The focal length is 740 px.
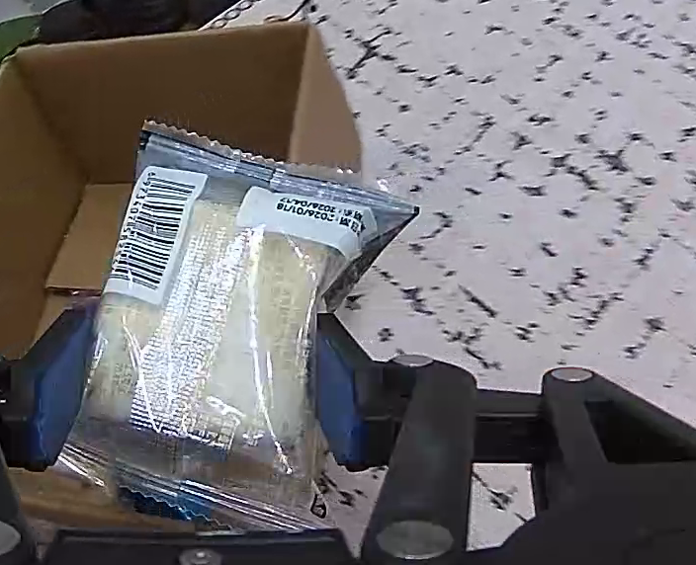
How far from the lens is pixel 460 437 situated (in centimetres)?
8.3

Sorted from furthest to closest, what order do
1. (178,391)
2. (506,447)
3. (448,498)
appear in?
1. (178,391)
2. (506,447)
3. (448,498)

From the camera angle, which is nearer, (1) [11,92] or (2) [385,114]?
(1) [11,92]

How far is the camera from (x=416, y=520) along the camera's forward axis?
0.219ft

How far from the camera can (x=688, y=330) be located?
11.56 inches

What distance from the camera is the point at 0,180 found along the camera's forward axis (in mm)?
310

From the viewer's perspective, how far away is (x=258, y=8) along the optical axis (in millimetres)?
439

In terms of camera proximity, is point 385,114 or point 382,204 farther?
point 385,114

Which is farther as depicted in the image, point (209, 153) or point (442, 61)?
point (442, 61)

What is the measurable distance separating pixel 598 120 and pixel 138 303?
0.29 m

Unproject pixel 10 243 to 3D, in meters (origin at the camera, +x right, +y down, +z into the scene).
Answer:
(-0.156, -0.015, 0.318)

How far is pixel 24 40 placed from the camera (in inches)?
47.26

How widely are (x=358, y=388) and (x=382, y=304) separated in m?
0.22

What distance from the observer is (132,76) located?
0.31 metres

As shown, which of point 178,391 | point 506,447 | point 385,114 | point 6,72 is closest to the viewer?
point 506,447

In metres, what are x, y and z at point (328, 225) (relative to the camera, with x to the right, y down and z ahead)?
(-0.004, -0.011, 0.146)

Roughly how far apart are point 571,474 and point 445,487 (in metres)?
0.01

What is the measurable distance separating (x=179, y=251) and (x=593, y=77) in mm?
304

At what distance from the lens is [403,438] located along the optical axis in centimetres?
8.4

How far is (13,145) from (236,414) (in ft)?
0.81

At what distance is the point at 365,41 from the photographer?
0.41 m

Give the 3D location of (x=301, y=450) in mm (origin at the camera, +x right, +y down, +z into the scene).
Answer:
(-8, 31, 134)

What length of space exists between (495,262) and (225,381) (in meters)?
0.22
